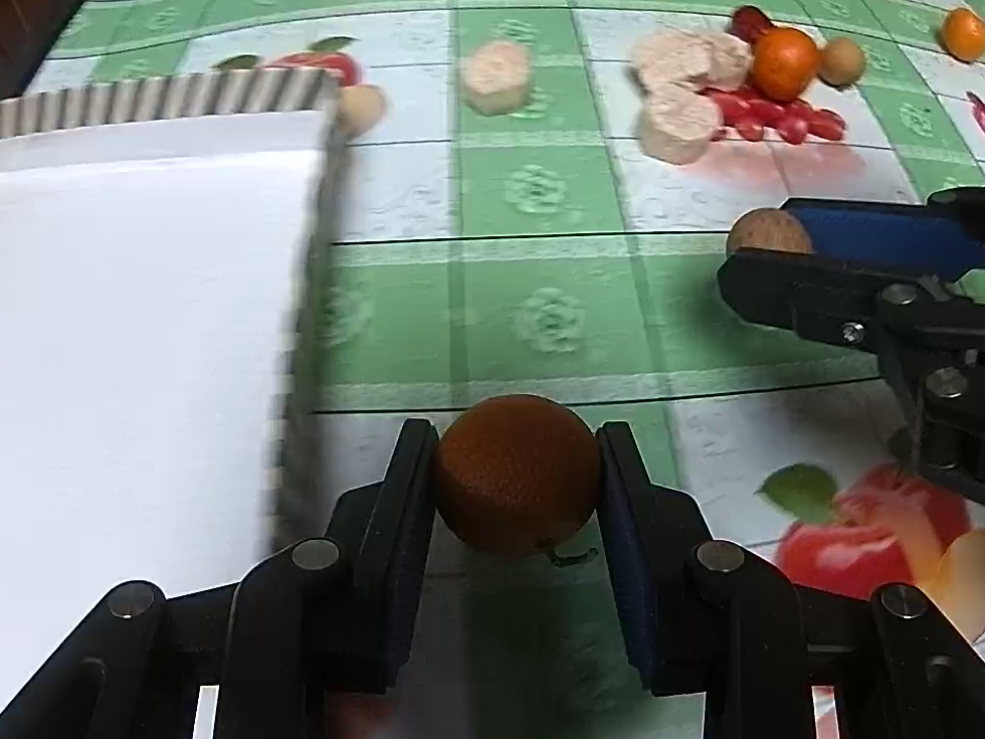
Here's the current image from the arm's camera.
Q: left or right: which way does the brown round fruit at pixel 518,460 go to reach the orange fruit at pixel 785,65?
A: right
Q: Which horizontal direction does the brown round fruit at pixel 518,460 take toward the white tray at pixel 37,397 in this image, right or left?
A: left
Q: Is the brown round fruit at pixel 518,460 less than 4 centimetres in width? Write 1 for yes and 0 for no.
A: 1
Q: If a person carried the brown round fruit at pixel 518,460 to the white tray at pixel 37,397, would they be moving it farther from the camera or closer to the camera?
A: farther
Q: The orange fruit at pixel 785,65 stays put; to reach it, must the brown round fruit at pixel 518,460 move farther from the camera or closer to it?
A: farther
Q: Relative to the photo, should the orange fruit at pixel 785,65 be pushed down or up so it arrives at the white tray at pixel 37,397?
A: down
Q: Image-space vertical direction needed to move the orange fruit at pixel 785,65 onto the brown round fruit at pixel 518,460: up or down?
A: down
